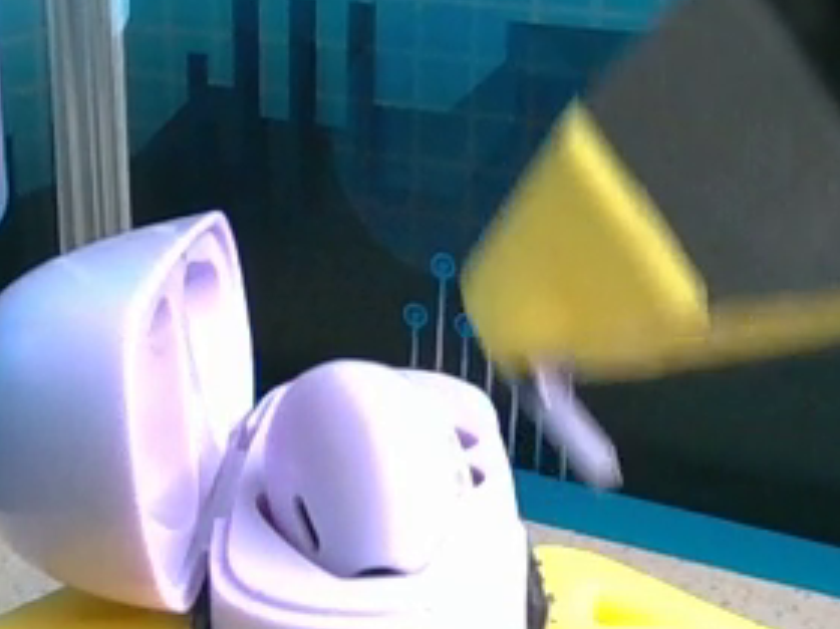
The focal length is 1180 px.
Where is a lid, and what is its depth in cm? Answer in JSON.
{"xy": [106, 365], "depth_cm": 7.5}
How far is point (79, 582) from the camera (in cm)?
7.6
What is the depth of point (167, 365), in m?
0.080
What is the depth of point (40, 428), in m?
0.075
